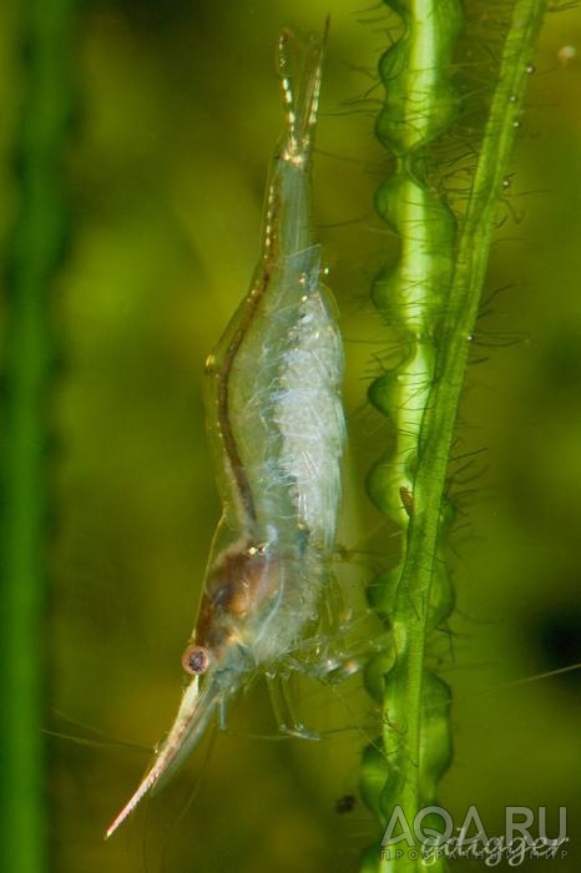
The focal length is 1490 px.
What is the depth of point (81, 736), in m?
0.063
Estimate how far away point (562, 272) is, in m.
0.060
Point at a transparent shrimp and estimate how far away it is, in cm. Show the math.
Position in the image: (268, 445)
Edges: (112, 832), (324, 34)
Apparent size = √((324 − 112)² + (832 − 34)²) = 826 px
True size ≈ 2.9 cm
Depth = focal length × true size / apparent size = 1490 × 2.9 / 826 = 5.2 cm
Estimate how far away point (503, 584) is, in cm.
6.0
